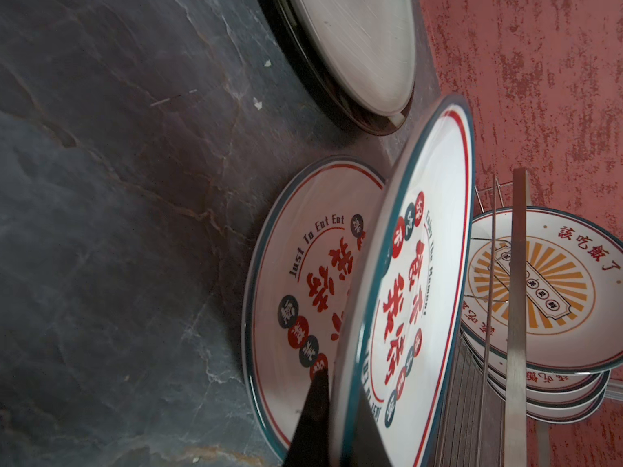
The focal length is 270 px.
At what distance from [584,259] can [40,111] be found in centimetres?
45.7

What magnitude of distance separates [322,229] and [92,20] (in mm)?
145

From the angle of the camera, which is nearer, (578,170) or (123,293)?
(123,293)

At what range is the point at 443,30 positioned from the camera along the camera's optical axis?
0.422 metres

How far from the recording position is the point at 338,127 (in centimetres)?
22.9

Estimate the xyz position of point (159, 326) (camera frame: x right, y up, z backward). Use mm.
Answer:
(-65, -38, -127)

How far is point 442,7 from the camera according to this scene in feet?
1.332

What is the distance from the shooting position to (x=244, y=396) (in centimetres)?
15.5

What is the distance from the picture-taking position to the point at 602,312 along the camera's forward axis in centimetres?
25.5

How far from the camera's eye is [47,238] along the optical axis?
10.4cm

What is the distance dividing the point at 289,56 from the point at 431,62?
1.122 ft

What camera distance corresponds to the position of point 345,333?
65 mm

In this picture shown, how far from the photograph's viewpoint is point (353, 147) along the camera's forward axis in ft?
0.805

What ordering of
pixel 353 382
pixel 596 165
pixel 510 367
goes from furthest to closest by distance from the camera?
pixel 596 165, pixel 510 367, pixel 353 382

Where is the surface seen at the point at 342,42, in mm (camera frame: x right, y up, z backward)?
(25, 138, -208)

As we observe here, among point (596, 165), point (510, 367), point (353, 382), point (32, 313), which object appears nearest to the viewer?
point (353, 382)

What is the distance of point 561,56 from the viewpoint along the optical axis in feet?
1.178

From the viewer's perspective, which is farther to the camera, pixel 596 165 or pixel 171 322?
pixel 596 165

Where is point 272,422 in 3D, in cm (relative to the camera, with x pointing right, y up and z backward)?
(-1.8, -8.6, -13.9)

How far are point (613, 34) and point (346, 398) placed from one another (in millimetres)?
543

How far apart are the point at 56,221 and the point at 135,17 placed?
8.8 centimetres

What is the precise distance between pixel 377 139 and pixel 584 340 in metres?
0.277

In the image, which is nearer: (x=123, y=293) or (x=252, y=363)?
(x=123, y=293)
